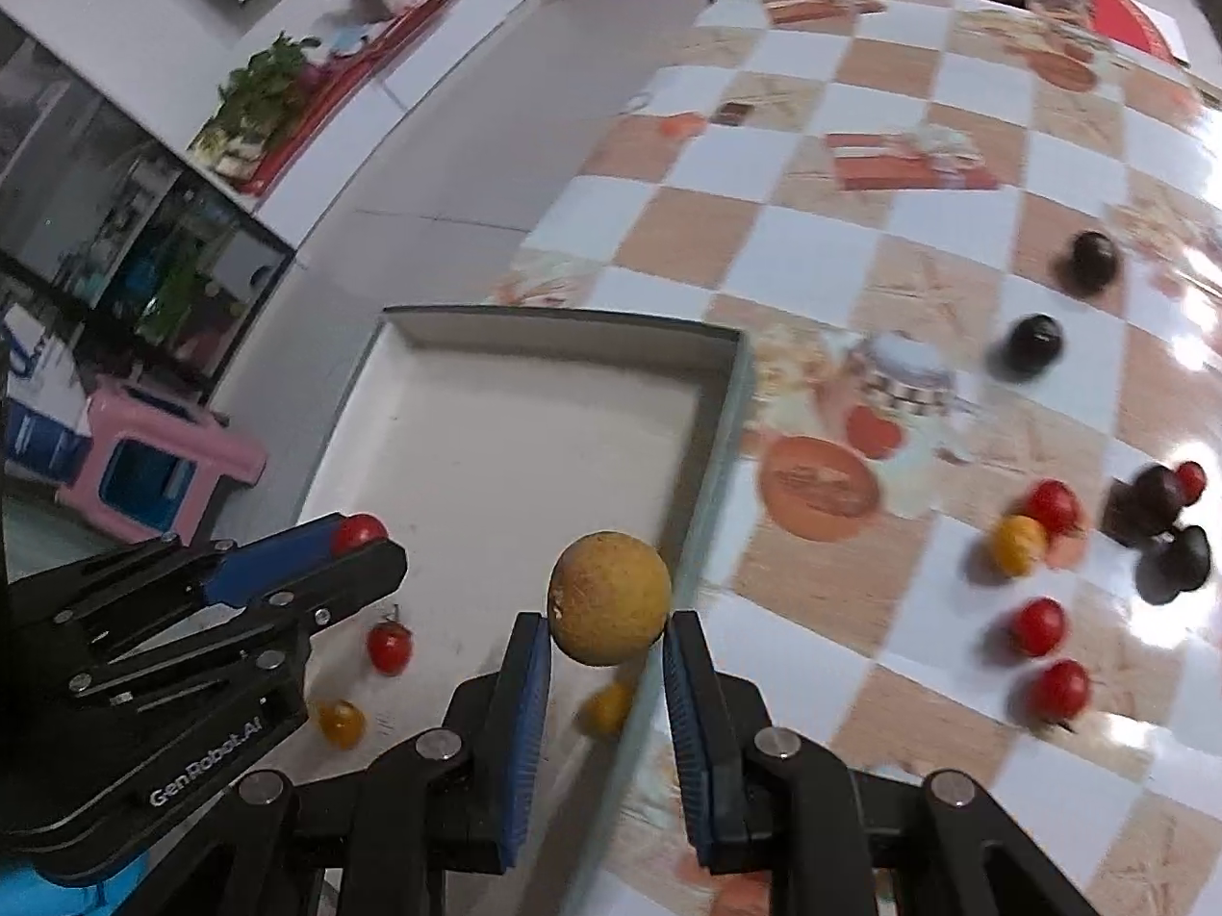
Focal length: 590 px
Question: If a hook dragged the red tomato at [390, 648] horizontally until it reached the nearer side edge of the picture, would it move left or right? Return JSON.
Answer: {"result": "left"}

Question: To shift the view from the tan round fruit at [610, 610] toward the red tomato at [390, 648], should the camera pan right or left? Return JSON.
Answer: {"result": "left"}

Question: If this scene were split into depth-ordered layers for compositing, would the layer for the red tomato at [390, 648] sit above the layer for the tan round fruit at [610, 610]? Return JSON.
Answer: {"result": "no"}

